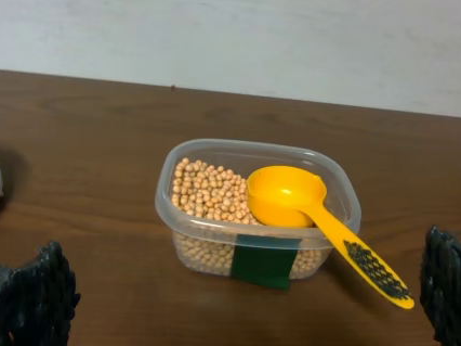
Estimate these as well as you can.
how far do the fingers have to go forward to get to the yellow scoop
[1] 18.3cm
[2] 27.6cm
=> [1]
Should the hand be moved left or right to match up with the yellow scoop?
[1] right
[2] left
=> [1]
